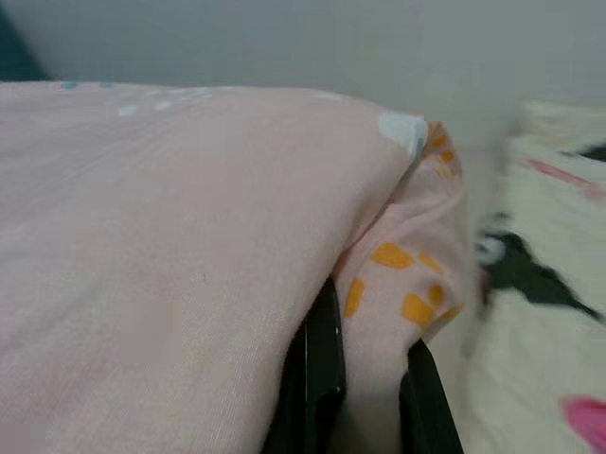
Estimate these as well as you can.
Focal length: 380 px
### Camera-to-pixel [319, 262] range?
Pixel [319, 262] sits 8.0 cm from the camera.

### Depth comparison between pixel [342, 412] and pixel [268, 221]: which is farther?
Between pixel [342, 412] and pixel [268, 221], the more distant from the lens is pixel [268, 221].

### Give me the direct distance from pixel [374, 186] to pixel [342, 412].
The segment joining pixel [374, 186] and pixel [342, 412] has a length of 5.8 cm.

### Determine whether pixel [10, 157] is located at a distance greater than 9 cm from the camera. Answer yes or no.
Yes.

### Which is farther out, pixel [499, 328] or pixel [142, 121]?
In this photo, of pixel [499, 328] and pixel [142, 121], the more distant one is pixel [499, 328].

